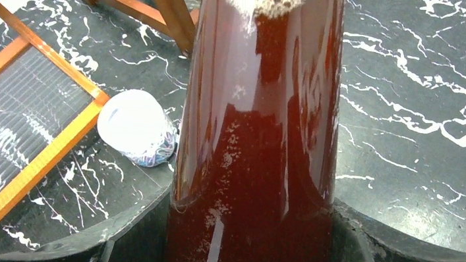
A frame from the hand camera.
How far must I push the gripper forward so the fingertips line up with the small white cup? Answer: 10.4cm
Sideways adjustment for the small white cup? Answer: left 10.0cm
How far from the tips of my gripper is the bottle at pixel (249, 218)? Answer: 6.3cm
